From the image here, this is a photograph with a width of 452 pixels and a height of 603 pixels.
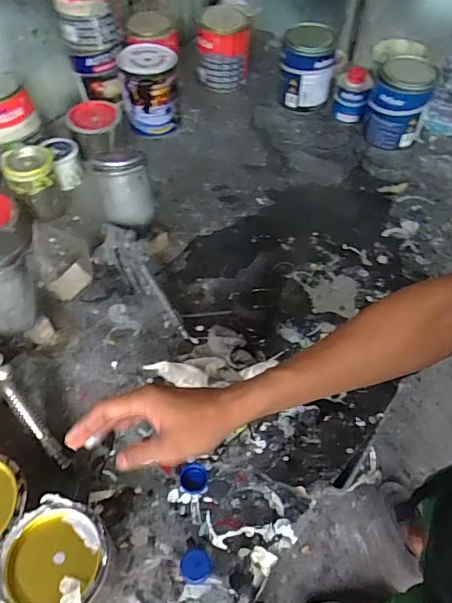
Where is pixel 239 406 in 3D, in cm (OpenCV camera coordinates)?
(1.2, 9.4, 42.3)

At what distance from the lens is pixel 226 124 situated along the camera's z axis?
38.44 inches

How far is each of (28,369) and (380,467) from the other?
1184 mm

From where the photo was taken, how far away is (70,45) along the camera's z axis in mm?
891

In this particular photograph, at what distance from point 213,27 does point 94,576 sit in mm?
953

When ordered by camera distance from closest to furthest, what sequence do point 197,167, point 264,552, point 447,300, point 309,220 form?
1. point 447,300
2. point 264,552
3. point 309,220
4. point 197,167

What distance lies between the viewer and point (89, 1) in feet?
2.709

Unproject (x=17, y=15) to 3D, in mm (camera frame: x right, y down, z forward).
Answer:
(-377, -517, 856)

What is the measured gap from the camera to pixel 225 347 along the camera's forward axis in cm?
60.2

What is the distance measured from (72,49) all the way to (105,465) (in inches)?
30.12

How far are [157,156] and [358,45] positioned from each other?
1280 millimetres

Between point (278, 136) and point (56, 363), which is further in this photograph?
point (278, 136)

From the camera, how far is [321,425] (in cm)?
58.1

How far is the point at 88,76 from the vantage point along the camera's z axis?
0.914 metres

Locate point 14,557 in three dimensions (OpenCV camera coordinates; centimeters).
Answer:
(-19.3, 23.4, 43.3)

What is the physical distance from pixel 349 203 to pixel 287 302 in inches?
10.07

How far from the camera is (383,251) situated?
761mm

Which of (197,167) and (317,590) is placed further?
(317,590)

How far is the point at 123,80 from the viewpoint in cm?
84.7

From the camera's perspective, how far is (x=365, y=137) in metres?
0.929

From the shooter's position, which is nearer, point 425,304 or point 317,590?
point 425,304

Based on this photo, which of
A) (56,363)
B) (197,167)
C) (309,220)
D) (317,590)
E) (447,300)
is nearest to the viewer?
(447,300)

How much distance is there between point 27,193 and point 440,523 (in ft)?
2.414
